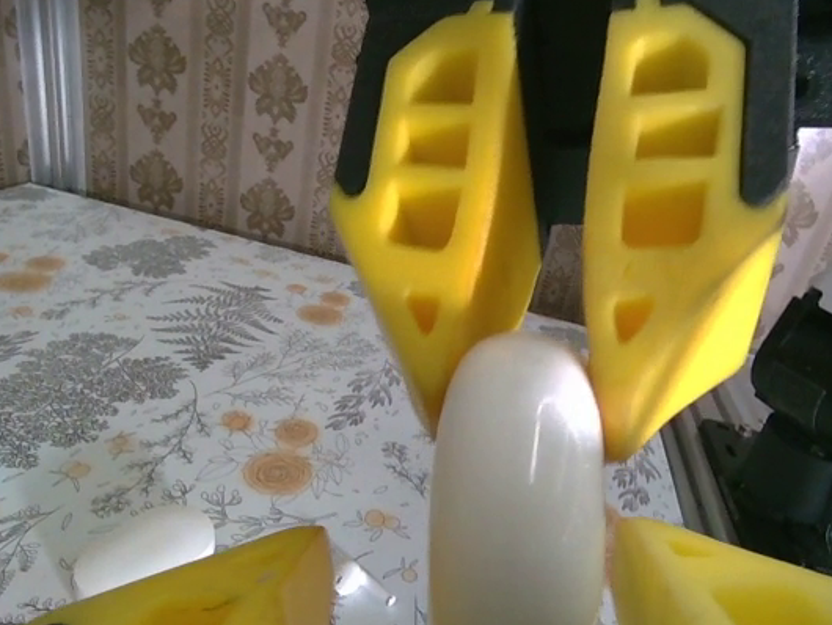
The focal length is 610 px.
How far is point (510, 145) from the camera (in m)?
0.098
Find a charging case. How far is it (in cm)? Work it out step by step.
Pixel: (518, 519)
Endpoints: (429, 518), (605, 518)
Size in pixels = 605 - 429 = 176 px
Actual size: about 2.1 cm
Depth = focal length * actual size / size in pixels = 610 * 2.1 / 176 = 7.3 cm
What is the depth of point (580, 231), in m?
0.680
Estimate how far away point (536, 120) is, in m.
0.121
